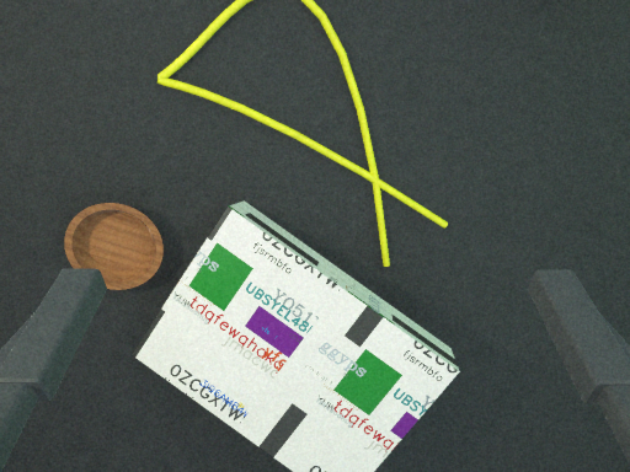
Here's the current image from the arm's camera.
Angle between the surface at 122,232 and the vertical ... 90°
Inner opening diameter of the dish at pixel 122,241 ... 6 cm
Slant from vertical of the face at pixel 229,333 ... 71°
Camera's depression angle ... 68°
